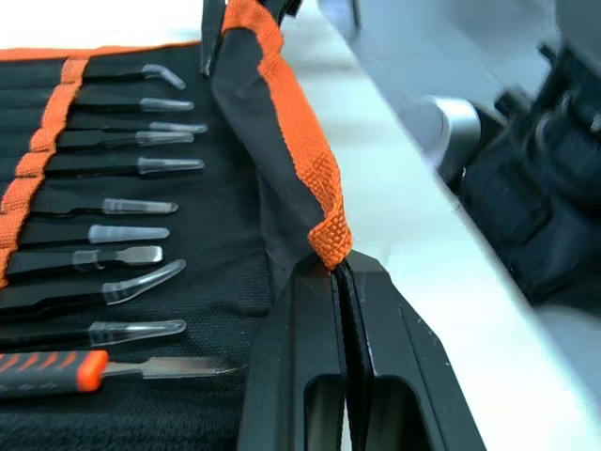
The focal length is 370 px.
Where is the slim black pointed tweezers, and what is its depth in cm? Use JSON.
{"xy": [104, 208], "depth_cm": 13.1}
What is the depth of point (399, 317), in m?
0.067
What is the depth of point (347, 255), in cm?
8.2
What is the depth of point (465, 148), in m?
0.344
